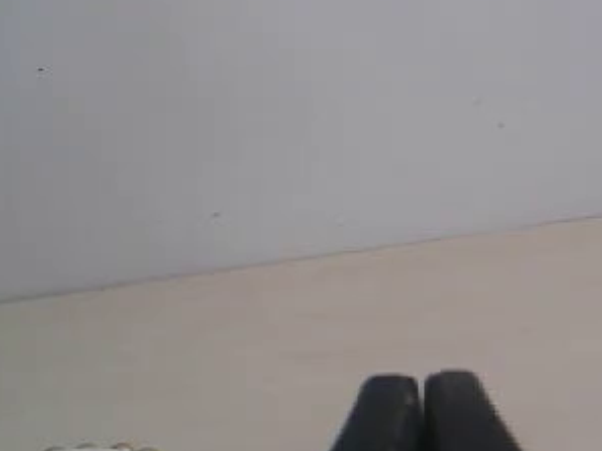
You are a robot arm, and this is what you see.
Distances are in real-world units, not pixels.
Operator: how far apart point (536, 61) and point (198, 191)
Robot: I get 24.4 cm.
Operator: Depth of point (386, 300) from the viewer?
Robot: The camera is 63.9 cm from point (386, 300).
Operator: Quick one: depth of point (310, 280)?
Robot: That's 68.5 cm.
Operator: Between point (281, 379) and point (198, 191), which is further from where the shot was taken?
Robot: I'd go with point (198, 191).
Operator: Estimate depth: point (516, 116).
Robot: It's 65.7 cm away.
